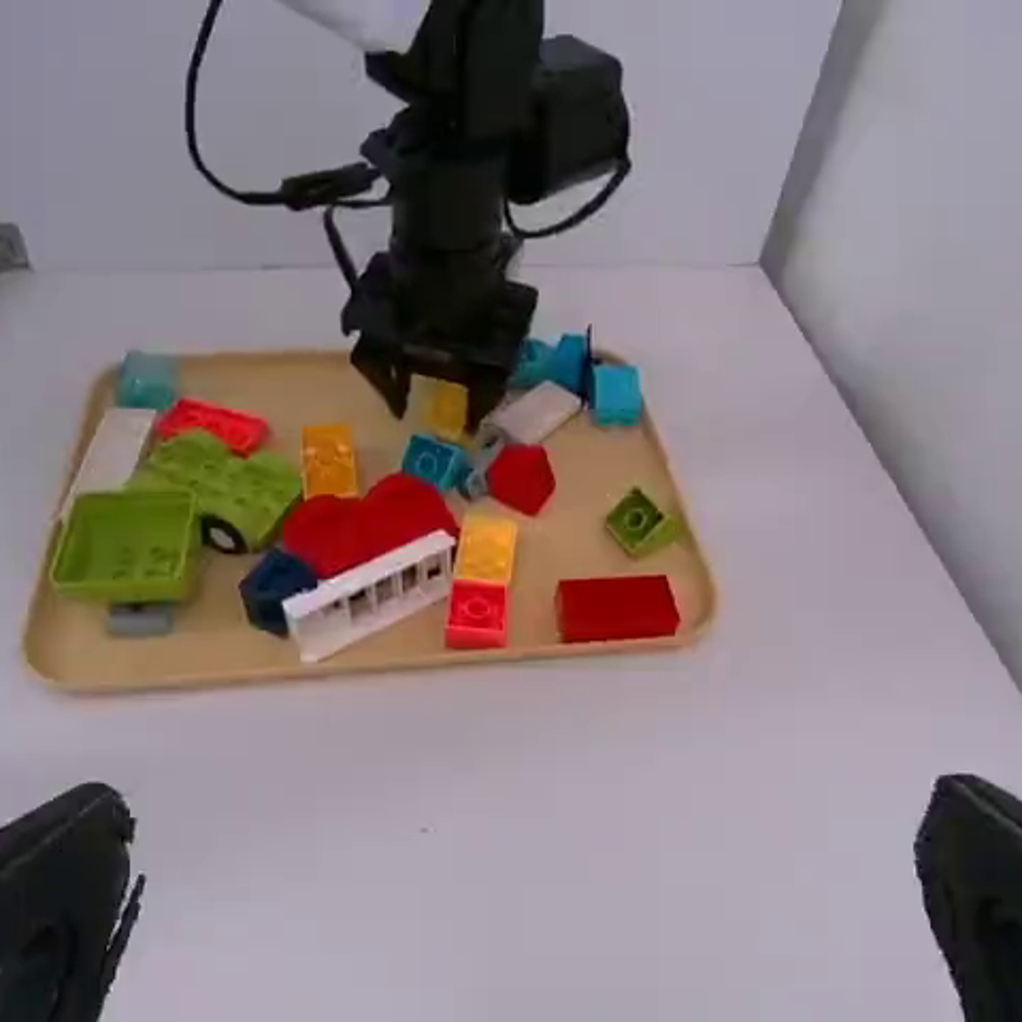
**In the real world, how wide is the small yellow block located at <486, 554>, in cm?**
It's about 3.1 centimetres across.

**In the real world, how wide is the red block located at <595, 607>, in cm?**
It's about 3.5 centimetres across.

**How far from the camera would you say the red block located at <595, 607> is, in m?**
Its depth is about 0.464 metres.

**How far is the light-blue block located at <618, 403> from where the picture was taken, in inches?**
Its depth is about 23.1 inches.

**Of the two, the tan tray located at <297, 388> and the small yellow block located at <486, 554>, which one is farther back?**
The tan tray, I'd say.

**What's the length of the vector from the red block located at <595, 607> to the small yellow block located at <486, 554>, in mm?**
That's roughly 69 millimetres.

